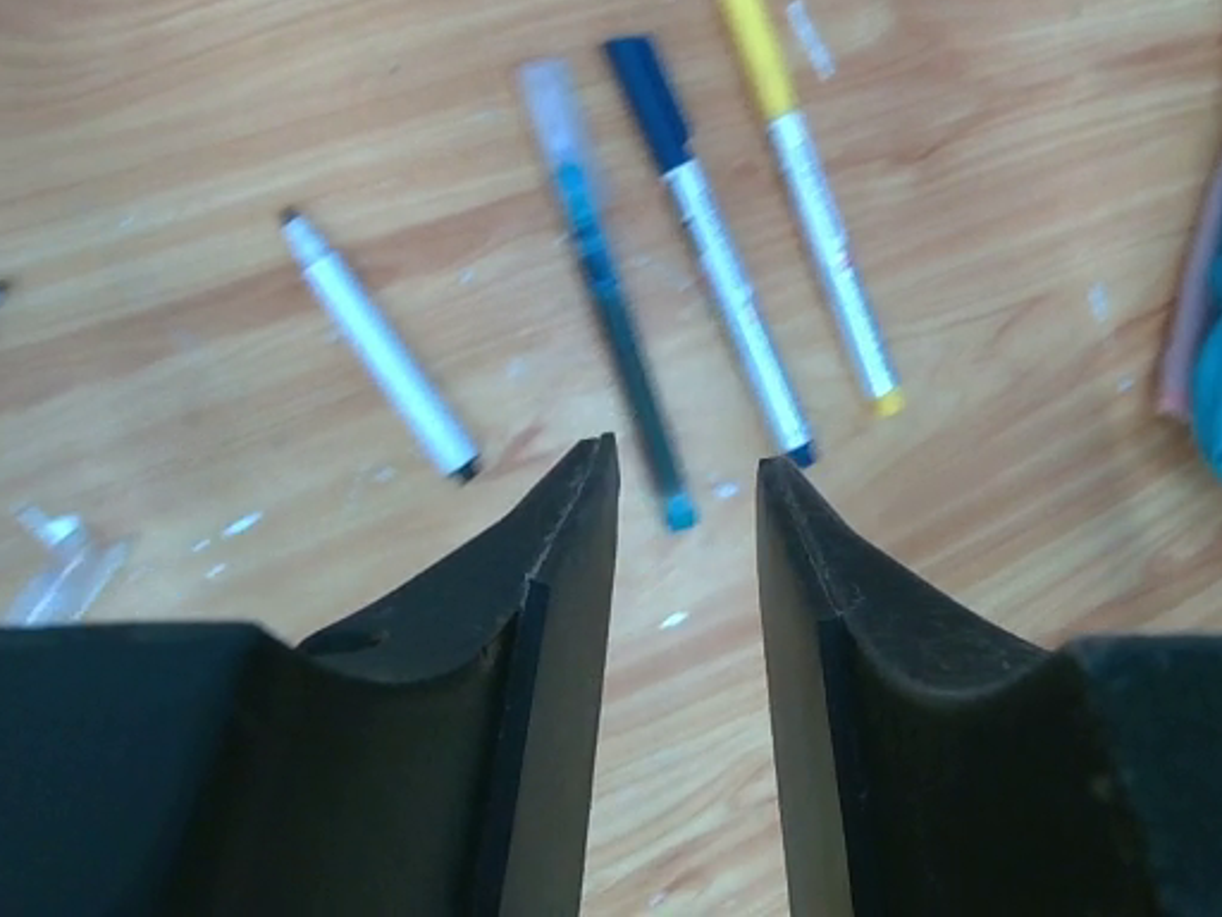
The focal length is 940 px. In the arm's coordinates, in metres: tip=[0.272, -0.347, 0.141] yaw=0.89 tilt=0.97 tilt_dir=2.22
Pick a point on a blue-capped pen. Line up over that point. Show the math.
Blue-capped pen: at (633, 56)
Spot straight below the gripper: (543, 435)
Error right in the picture ≈ 0.020 m
Error up in the picture ≈ 0.109 m
Picture right, in the arm's axes = (cos(yaw), sin(yaw)) = (cos(0.89), sin(0.89)) = (0.629, 0.777)
Picture up, in the arm's axes = (-sin(yaw), cos(yaw)) = (-0.777, 0.629)
Move = error right · picture right + error up · picture up = 0.020 · (0.629, 0.777) + 0.109 · (-0.777, 0.629) = (-0.072, 0.084) m
Target = tip + move = (0.272, -0.347) + (-0.072, 0.084) = (0.200, -0.263) m
Distance to move = √((-0.072)² + 0.084²) = 0.111 m
Lined up before the move (within 0.02 m)? 0.111 ≥ 0.02, so no
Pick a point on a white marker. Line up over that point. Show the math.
White marker: at (325, 273)
Spot straight below the gripper: (543, 435)
Error right in the picture ≈ -0.060 m
Error up in the picture ≈ 0.041 m
Picture right, in the arm's axes = (cos(yaw), sin(yaw)) = (cos(0.89), sin(0.89)) = (0.629, 0.777)
Picture up, in the arm's axes = (-sin(yaw), cos(yaw)) = (-0.777, 0.629)
Move = error right · picture right + error up · picture up = -0.060 · (0.629, 0.777) + 0.041 · (-0.777, 0.629) = (-0.070, -0.021) m
Target = tip + move = (0.272, -0.347) + (-0.070, -0.021) = (0.202, -0.368) m
Distance to move = √((-0.070)² + (-0.021)²) = 0.073 m
Lined up before the move (within 0.02 m)? 0.073 ≥ 0.02, so no
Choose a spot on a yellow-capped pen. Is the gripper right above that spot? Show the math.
Yellow-capped pen: at (755, 39)
Spot straight below the gripper: (543, 435)
Error right in the picture ≈ 0.057 m
Error up in the picture ≈ 0.120 m
Picture right, in the arm's axes = (cos(yaw), sin(yaw)) = (cos(0.89), sin(0.89)) = (0.629, 0.777)
Picture up, in the arm's axes = (-sin(yaw), cos(yaw)) = (-0.777, 0.629)
Move = error right · picture right + error up · picture up = 0.057 · (0.629, 0.777) + 0.120 · (-0.777, 0.629) = (-0.057, 0.120) m
Target = tip + move = (0.272, -0.347) + (-0.057, 0.120) = (0.215, -0.227) m
Distance to move = √((-0.057)² + 0.120²) = 0.133 m
Lined up (within 0.02 m)? 0.133 ≥ 0.02, so no
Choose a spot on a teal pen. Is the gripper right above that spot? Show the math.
Teal pen: at (547, 91)
Spot straight below the gripper: (543, 435)
Error right in the picture ≈ -0.003 m
Error up in the picture ≈ 0.098 m
Picture right, in the arm's axes = (cos(yaw), sin(yaw)) = (cos(0.89), sin(0.89)) = (0.629, 0.777)
Picture up, in the arm's axes = (-sin(yaw), cos(yaw)) = (-0.777, 0.629)
Move = error right · picture right + error up · picture up = -0.003 · (0.629, 0.777) + 0.098 · (-0.777, 0.629) = (-0.078, 0.059) m
Target = tip + move = (0.272, -0.347) + (-0.078, 0.059) = (0.194, -0.288) m
Distance to move = √((-0.078)² + 0.059²) = 0.098 m
Lined up (within 0.02 m)? 0.098 ≥ 0.02, so no
